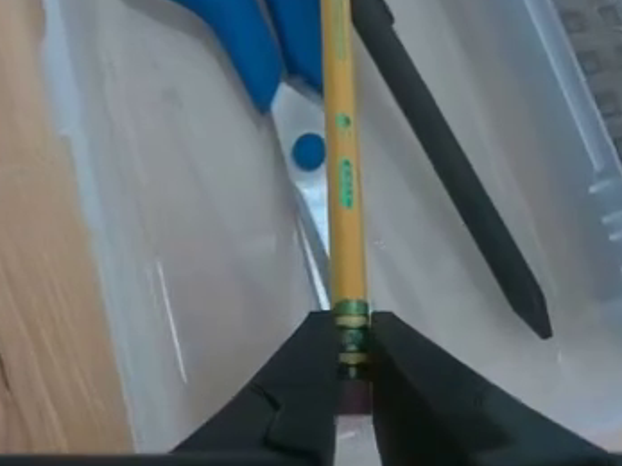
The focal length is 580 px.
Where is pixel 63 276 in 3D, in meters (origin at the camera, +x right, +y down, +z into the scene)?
(-0.066, 0.012, 0.153)

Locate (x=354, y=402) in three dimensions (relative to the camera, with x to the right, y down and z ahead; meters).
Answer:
(0.007, 0.028, 0.098)

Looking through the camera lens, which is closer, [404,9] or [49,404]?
[49,404]

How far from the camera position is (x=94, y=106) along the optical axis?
166 mm

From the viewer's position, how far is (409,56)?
0.567ft

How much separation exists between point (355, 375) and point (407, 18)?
13.4 cm

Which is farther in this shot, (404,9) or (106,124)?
(404,9)

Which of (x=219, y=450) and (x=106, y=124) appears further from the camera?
(x=106, y=124)

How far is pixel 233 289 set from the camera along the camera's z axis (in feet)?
0.523

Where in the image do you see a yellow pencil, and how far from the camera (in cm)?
(339,122), 12.3 cm

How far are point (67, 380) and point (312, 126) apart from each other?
3.76 inches

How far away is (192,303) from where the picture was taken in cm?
15.7

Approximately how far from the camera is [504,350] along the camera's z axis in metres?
0.170

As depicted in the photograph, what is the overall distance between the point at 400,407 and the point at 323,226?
0.295ft

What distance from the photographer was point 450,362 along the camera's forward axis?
0.083 m

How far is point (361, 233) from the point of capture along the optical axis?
116 mm

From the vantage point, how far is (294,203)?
168 millimetres

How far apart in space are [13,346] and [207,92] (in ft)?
0.289

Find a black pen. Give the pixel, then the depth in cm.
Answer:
(438, 142), 16.9 cm
